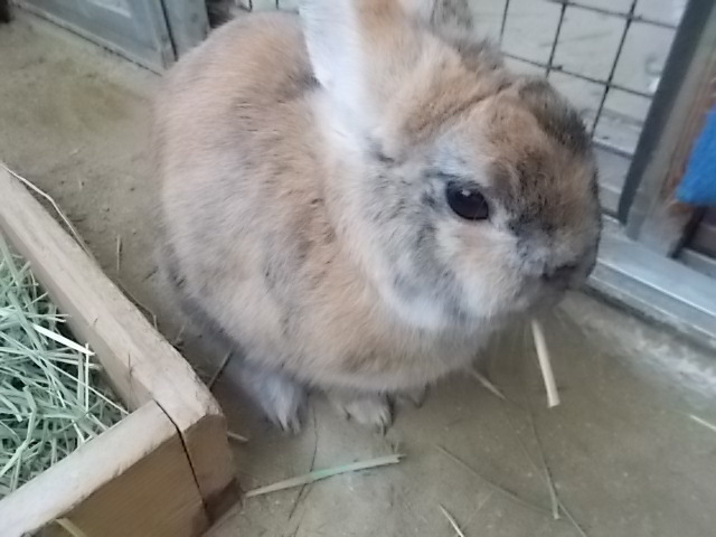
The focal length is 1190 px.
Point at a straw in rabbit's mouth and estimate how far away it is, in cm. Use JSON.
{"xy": [545, 364], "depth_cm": 49.2}
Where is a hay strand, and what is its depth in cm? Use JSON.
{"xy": [323, 474], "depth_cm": 52.3}
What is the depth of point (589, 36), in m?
0.671
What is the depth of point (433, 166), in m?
0.409
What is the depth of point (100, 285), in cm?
49.0
